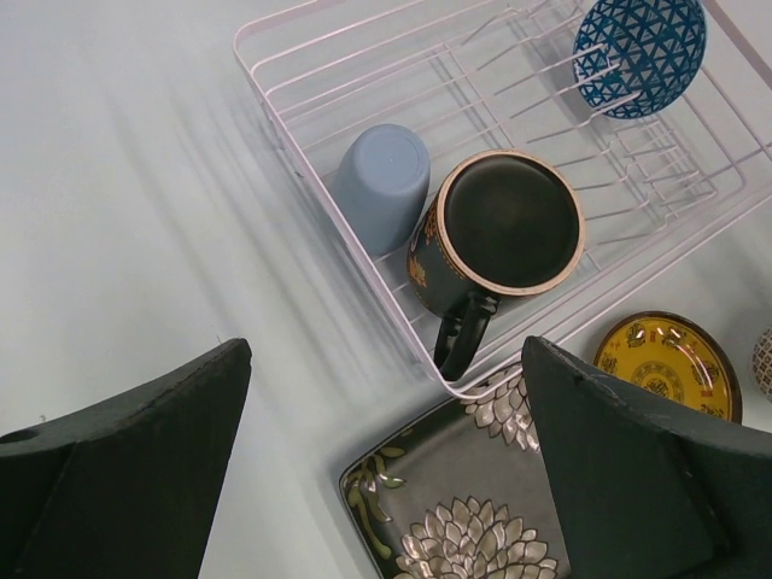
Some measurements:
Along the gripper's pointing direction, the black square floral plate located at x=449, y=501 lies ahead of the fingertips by 3 cm.
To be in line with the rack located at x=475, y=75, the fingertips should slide 9 cm right.
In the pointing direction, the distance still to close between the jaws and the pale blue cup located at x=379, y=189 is 16 cm.
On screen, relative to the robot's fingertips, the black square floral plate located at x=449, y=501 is lower.
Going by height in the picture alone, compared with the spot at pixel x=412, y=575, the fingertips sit higher.
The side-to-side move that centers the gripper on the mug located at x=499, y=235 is 7 cm right.
